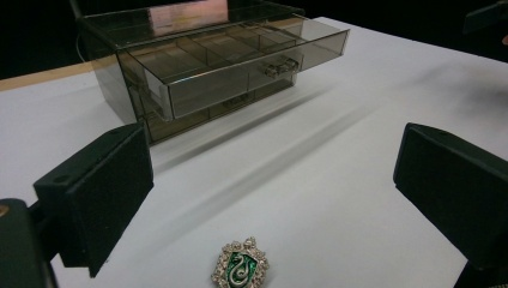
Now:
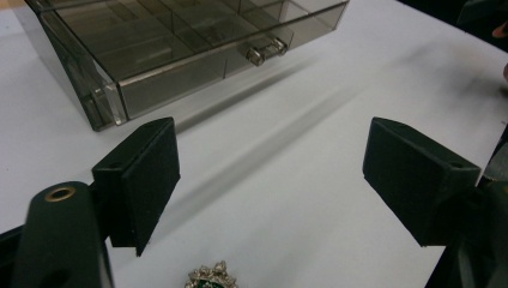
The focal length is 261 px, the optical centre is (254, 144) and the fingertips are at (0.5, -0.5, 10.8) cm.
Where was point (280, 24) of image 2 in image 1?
[291, 47]
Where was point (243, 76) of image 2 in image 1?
[266, 103]
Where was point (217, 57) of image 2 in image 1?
[241, 71]
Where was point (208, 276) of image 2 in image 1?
[239, 249]
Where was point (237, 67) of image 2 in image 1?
[258, 85]
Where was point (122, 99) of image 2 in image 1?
[170, 98]
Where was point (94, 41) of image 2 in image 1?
[150, 67]
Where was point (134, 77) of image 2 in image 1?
[180, 79]
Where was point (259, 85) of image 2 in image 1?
[280, 110]
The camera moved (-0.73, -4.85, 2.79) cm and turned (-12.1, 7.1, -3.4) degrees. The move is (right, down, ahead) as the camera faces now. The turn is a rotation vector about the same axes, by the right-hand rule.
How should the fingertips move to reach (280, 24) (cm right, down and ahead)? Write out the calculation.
Match in image 1: (291, 47)
Lens distortion: small
With the camera's turn undone = (291, 47) rotated by (12.1, -7.1, 3.4) degrees = (269, -19)
Parallax in y = -19 - 24 = -43 px
Pixels from centre = -19 - 144 = -163 px
Depth = (focal length * move down - pixels from centre * move ahead) / parallax = (261 * (-4.85) - (-163) * 2.79) / (-43) = (-1265.85 - (-454.77)) / (-43) = -811.08 / (-43) = 18.9 cm
Right of the camera = (x - centre x) * depth / focal length = (280 - 254) * 18.9 / 261 = 1.9 cm
Down from the camera = (y - centre y) * depth / focal length = (24 - 144) * 18.9 / 261 = -8.7 cm
From the fingertips = (right, down, depth) - fingertips = (1.9, -8.7, 18.9) - (0.5, -0.5, 10.8) = (1.4, -8.2, 8.1) cm
Is that point where the fingertips would close? no
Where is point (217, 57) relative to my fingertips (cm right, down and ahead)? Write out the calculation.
Match in image 1: (241, 71)
Lens distortion: small
With the camera's turn undone = (241, 71) rotated by (12.1, -7.1, 3.4) degrees = (212, 4)
Parallax in y = 4 - 57 = -53 px
Pixels from centre = 4 - 144 = -140 px
Depth = (focal length * move down - pixels from centre * move ahead) / parallax = (261 * (-4.85) - (-140) * 2.79) / (-53) = (-1265.85 - (-390.6)) / (-53) = -875.25 / (-53) = 16.5 cm
Right of the camera = (x - centre x) * depth / focal length = (217 - 254) * 16.5 / 261 = -2.3 cm
Down from the camera = (y - centre y) * depth / focal length = (57 - 144) * 16.5 / 261 = -5.5 cm
From the fingertips = (right, down, depth) - fingertips = (-2.3, -5.5, 16.5) - (0.5, -0.5, 10.8) = (-2.8, -5.0, 5.7) cm
Is that point where the fingertips would close? no
